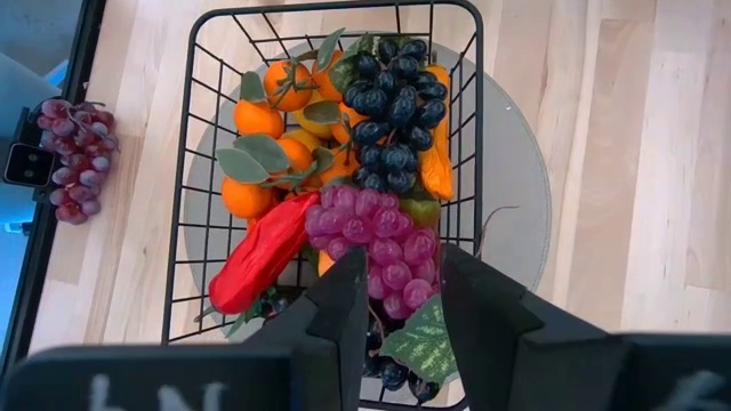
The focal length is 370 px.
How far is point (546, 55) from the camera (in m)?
0.365
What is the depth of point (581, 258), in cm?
34.4
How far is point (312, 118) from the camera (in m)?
0.311
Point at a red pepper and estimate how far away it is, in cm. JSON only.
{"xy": [265, 254], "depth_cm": 29.5}
